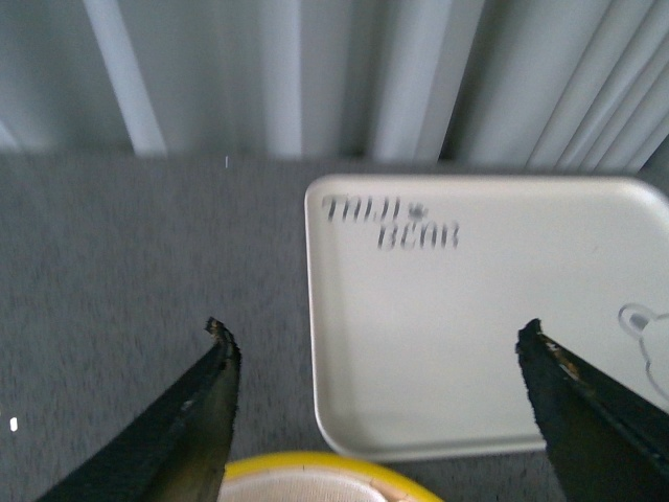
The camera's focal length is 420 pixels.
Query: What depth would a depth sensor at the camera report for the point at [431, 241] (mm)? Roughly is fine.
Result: 427 millimetres
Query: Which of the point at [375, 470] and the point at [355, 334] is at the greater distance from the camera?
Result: The point at [355, 334]
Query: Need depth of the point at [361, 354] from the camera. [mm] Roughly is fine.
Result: 313 millimetres
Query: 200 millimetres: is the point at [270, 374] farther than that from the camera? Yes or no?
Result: Yes
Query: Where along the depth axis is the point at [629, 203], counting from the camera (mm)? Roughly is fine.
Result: 499 millimetres
